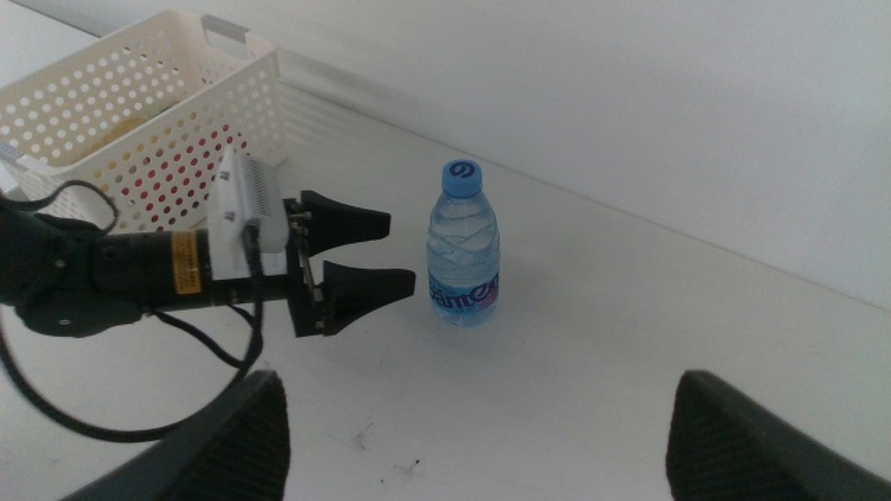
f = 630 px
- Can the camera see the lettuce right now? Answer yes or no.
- no
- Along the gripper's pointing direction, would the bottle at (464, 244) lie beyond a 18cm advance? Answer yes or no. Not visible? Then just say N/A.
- yes
